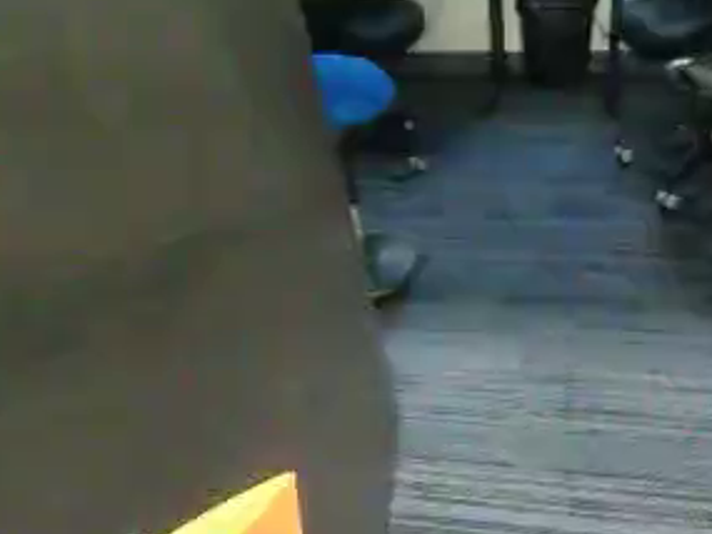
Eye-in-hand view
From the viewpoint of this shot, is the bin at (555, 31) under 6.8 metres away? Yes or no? Yes
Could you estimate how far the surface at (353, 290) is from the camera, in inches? Around 40.5 inches.
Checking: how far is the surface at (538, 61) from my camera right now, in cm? I'd estimate 285.1 centimetres.
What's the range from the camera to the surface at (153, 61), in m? About 0.537 metres.
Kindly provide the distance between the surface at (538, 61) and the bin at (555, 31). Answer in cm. It comes to 15.6 centimetres.
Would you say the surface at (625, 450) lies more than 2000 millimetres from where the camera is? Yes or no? No
